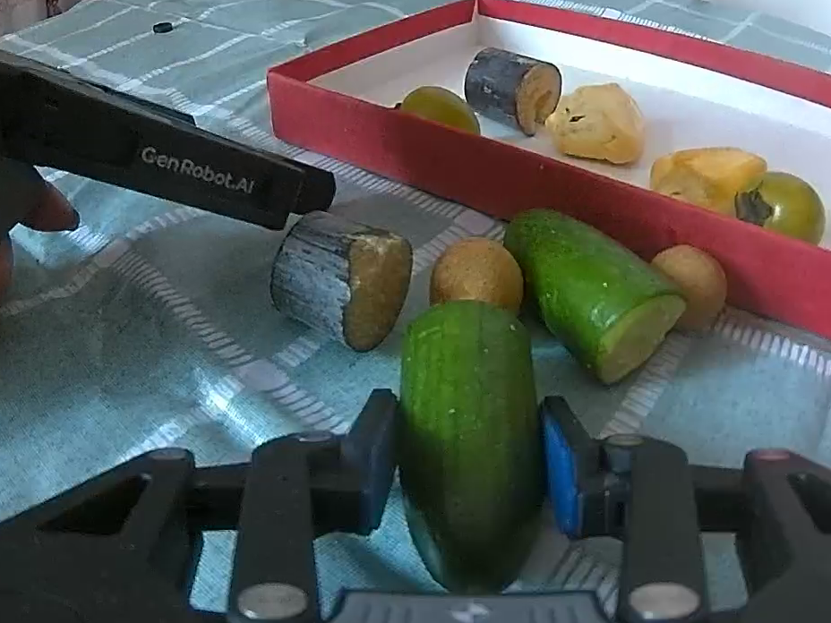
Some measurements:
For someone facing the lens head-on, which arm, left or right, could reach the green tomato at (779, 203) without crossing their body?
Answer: left
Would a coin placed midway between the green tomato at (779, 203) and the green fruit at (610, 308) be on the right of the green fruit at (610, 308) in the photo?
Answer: yes
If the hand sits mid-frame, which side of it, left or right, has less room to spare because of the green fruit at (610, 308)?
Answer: right
